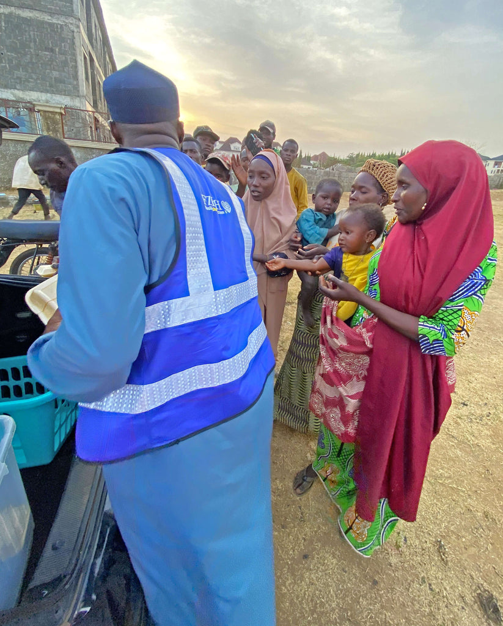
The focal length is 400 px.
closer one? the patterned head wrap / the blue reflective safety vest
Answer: blue reflective safety vest
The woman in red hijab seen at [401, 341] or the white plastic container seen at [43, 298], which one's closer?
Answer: white plastic container
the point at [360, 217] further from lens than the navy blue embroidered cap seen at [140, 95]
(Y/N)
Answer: Y
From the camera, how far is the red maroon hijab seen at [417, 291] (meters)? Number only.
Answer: 1.33
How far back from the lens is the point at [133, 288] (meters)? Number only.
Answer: 0.81
